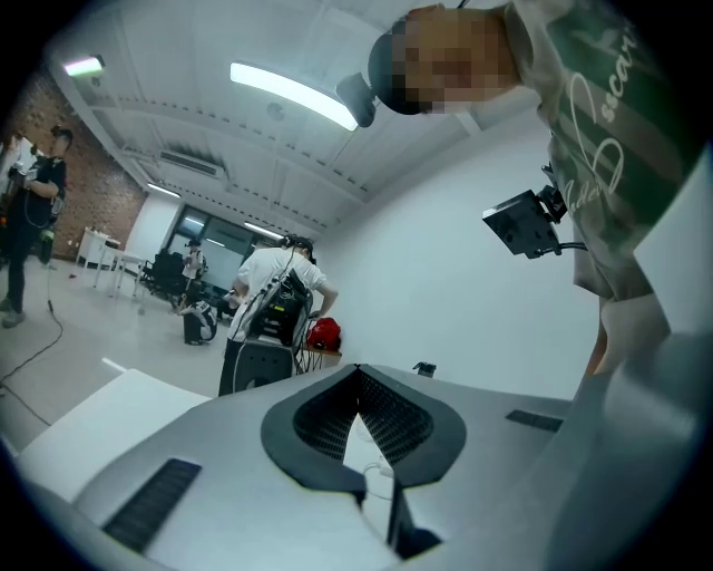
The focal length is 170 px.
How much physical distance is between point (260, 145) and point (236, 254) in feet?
9.693

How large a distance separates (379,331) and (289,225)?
3.634 metres

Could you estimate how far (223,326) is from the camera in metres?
2.865

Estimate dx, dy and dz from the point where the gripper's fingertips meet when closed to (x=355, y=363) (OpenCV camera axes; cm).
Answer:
(-1.0, 59.9, 123.8)

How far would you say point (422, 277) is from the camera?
3.402 feet

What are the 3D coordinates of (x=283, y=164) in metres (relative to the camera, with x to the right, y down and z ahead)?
(-1.052, -1.763, 2.022)

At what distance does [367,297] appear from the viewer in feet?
4.912

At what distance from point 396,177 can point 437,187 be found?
0.721 meters

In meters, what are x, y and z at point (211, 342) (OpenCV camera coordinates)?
(-2.221, 0.876, 2.039)

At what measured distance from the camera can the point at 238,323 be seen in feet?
2.723

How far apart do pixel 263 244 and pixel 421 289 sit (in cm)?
419.6

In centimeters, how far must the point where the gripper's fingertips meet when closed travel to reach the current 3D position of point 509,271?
85.4

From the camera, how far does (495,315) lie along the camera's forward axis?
0.621 m

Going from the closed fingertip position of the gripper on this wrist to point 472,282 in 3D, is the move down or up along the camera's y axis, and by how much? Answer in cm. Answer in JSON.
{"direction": "up", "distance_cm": 6.9}

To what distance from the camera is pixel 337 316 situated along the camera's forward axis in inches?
74.41

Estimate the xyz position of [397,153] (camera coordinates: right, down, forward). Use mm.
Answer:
(461, -1492, 1580)

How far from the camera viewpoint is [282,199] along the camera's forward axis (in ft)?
9.624

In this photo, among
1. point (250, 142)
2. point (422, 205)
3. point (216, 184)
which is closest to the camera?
point (422, 205)

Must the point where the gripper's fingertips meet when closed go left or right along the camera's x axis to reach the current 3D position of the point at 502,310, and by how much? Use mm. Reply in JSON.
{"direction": "right", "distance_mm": 634}

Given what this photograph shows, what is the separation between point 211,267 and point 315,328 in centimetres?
373.2

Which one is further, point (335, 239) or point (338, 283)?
point (335, 239)

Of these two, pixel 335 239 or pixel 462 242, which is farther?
pixel 335 239

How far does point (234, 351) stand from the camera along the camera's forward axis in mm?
790

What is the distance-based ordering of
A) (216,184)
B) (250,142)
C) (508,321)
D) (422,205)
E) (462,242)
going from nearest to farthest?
(508,321), (462,242), (422,205), (250,142), (216,184)

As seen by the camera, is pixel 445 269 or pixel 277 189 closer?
pixel 445 269

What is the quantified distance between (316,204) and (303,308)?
2599 mm

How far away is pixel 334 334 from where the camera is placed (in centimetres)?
161.7
